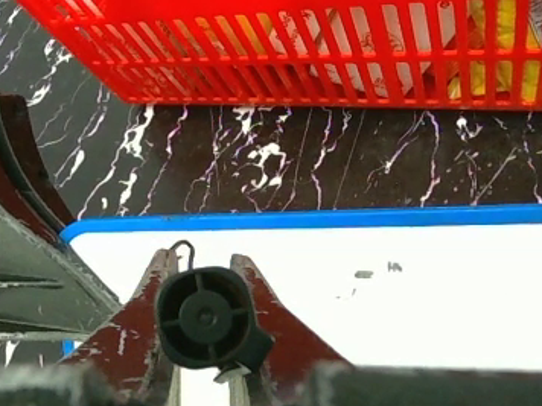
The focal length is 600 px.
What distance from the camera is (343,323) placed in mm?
212

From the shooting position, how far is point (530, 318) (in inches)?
7.55

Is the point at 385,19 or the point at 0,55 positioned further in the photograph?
the point at 0,55

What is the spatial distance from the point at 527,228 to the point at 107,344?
0.140 m

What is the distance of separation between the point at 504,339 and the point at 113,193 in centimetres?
35.3

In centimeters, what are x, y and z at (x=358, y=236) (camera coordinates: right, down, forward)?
(2.9, 1.1, 20.3)

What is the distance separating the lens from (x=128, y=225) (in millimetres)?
230

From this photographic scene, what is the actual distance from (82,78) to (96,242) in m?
0.390

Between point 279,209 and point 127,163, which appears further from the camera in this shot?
point 127,163

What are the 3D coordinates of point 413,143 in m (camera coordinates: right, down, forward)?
(0.095, -0.040, 0.411)

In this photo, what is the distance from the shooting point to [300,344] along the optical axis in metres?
0.092

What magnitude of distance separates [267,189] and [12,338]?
0.749 feet

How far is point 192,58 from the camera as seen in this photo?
427 millimetres

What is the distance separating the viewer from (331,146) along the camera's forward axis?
433 mm

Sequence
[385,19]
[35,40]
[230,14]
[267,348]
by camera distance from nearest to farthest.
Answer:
[267,348] → [385,19] → [230,14] → [35,40]

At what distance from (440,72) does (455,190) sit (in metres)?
0.074

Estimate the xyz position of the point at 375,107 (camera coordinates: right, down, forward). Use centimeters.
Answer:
(7.2, -6.7, 42.4)

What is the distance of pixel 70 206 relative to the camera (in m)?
0.489

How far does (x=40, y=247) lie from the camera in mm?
232

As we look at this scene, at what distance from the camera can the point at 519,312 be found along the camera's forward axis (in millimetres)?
192

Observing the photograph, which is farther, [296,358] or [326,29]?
[326,29]

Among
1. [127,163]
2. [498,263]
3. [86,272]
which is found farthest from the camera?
[127,163]

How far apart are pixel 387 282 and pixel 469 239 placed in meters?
0.030
